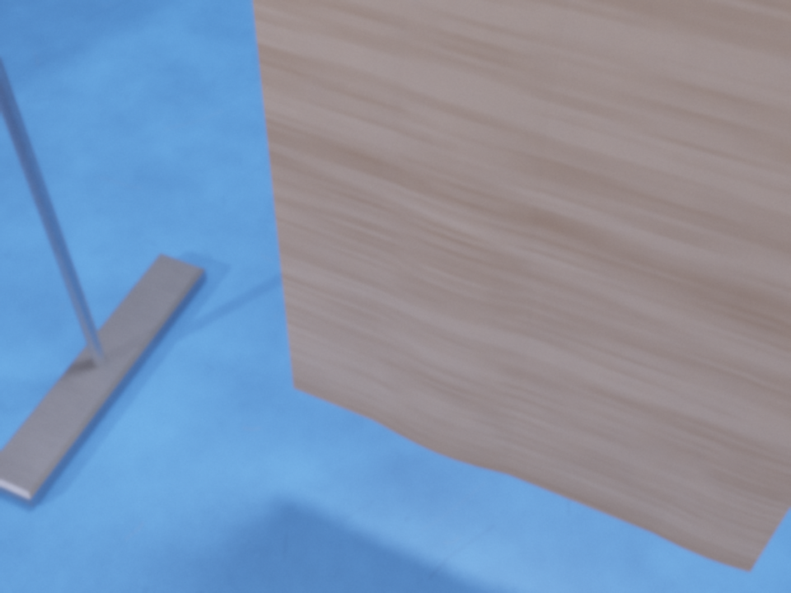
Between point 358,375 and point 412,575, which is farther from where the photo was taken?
point 412,575

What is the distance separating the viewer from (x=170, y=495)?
49.7cm

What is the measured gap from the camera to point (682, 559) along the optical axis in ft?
1.569

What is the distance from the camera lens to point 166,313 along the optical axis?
21.85 inches

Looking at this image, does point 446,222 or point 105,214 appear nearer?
point 446,222

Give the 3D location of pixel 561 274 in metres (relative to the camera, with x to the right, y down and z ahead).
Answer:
(0.052, -0.007, 0.322)

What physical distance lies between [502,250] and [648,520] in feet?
0.464

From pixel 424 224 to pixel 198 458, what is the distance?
23.3 cm

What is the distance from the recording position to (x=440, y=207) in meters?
0.323

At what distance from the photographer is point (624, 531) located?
1.598 ft

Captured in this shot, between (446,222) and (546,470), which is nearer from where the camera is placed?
(446,222)

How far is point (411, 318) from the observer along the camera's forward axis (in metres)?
0.371

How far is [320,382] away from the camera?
1.419 ft

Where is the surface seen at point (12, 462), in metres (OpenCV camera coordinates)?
(-0.185, 0.080, 0.495)

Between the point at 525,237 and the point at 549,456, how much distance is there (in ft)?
0.377

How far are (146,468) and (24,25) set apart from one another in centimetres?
39.3

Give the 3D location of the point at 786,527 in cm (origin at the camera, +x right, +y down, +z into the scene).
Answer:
(18.7, 11.1, 48.9)

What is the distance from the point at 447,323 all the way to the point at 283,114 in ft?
0.308

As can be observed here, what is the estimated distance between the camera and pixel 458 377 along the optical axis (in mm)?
382

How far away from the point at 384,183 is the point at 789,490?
0.173 meters

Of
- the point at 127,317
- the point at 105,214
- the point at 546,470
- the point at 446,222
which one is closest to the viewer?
the point at 446,222

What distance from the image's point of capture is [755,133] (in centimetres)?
25.7

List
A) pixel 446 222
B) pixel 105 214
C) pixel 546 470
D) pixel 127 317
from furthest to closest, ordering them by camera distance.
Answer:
pixel 105 214, pixel 127 317, pixel 546 470, pixel 446 222
